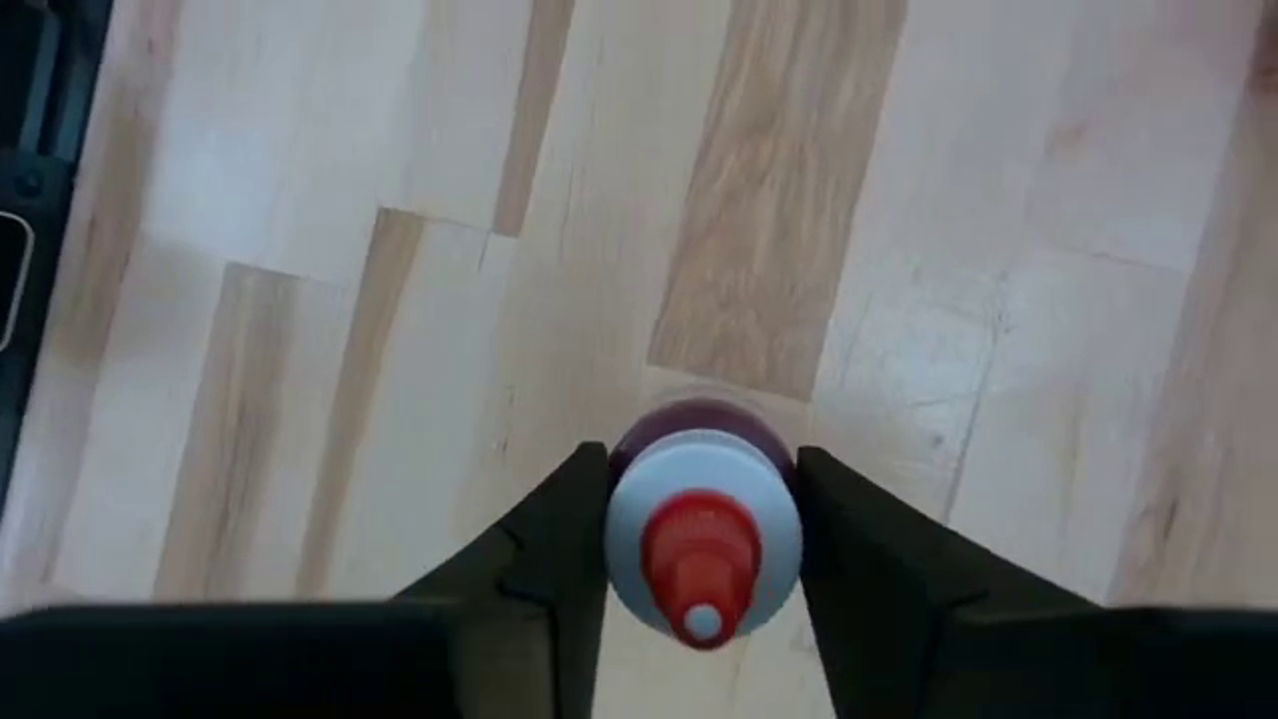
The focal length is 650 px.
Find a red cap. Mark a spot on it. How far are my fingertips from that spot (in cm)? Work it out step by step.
Where the fingertips would meet: at (703, 474), depth ≈ 10.9 cm
Red cap: at (703, 552), depth ≈ 7.6 cm
Ahead = object depth - fingertip depth = 7.6 - 10.9 = -3.3 cm
Right of the fingertips ≈ -0.3 cm
Down from the fingertips ≈ 0.3 cm
Straight-line distance = √(ahead² + right² + down²) = √((-3.3)² + (-0.3)² + 0.3²) = 3.3 cm
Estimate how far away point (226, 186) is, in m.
0.194
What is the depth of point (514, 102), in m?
0.185
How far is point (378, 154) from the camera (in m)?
0.189
